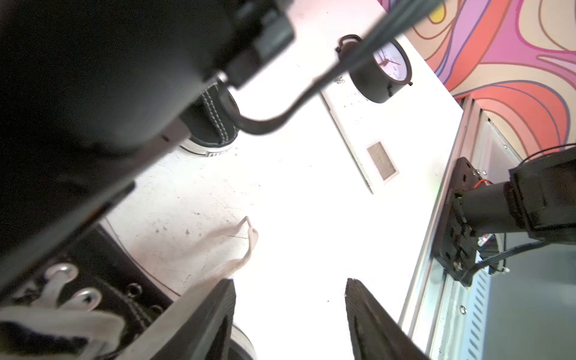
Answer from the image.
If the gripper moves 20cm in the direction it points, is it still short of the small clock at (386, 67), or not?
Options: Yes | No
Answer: Yes
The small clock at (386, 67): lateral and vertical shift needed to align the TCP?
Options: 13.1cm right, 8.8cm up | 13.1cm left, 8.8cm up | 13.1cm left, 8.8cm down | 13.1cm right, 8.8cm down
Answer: 13.1cm right, 8.8cm up
